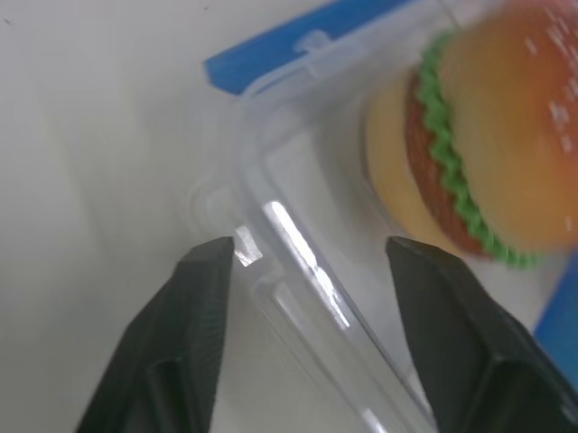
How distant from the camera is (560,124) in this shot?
0.09m

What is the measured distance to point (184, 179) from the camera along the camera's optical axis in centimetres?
11.5

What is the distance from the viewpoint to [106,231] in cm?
10.4

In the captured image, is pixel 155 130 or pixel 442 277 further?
pixel 155 130

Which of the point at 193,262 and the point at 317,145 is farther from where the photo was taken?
the point at 317,145

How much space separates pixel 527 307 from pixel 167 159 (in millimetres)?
179

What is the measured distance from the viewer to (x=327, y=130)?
0.14 metres

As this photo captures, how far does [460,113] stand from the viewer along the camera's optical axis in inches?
4.49

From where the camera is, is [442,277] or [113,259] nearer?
[442,277]

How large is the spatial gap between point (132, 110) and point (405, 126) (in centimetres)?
9.3

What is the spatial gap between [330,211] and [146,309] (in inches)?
3.28

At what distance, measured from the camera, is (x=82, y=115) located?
0.353 feet

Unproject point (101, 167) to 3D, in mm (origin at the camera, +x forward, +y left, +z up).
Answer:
(107, 57, 15)

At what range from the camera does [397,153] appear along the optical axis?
0.13m

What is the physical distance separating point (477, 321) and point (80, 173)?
0.11m

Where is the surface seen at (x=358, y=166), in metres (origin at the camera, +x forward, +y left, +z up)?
(0.145, -0.028, 0.021)

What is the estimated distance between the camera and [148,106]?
115mm

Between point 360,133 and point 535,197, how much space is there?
0.228 feet

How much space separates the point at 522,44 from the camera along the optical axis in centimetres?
10.0

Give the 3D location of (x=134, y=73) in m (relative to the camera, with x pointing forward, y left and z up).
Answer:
(0.115, 0.050, 0.047)

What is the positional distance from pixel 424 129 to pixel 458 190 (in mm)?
24
